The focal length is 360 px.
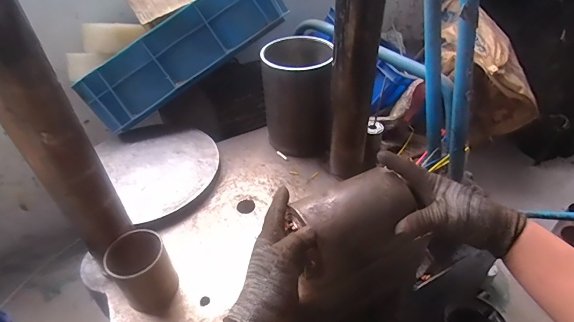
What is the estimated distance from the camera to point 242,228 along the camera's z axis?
562 mm

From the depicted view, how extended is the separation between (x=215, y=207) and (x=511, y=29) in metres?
1.356

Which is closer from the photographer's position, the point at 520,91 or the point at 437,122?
the point at 437,122

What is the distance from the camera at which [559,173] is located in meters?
1.259

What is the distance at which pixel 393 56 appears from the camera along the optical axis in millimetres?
719

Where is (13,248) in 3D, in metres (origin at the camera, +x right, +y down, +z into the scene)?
(-0.803, 0.258, 1.052)

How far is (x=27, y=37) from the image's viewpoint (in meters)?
0.319

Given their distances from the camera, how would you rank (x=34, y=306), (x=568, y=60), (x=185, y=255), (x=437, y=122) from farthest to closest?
1. (x=568, y=60)
2. (x=34, y=306)
3. (x=437, y=122)
4. (x=185, y=255)

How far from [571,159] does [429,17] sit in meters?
1.106

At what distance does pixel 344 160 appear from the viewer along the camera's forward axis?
0.626 m

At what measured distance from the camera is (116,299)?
490 mm

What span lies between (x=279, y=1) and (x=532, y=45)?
1.071 m

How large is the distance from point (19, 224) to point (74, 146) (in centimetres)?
84.7

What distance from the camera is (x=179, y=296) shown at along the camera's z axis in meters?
0.486

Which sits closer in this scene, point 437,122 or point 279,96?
point 279,96

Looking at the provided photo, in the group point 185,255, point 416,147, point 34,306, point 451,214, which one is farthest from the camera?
point 34,306

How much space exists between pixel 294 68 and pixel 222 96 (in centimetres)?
33.3

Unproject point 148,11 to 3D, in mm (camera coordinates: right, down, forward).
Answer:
(-261, -282, 676)

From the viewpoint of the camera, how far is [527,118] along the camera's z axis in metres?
1.051

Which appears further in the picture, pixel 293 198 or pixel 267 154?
pixel 267 154

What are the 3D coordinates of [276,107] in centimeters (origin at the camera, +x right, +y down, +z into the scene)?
(-1.8, -9.4, 62.5)

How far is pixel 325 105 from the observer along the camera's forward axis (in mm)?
633

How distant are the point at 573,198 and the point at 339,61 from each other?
1121 mm
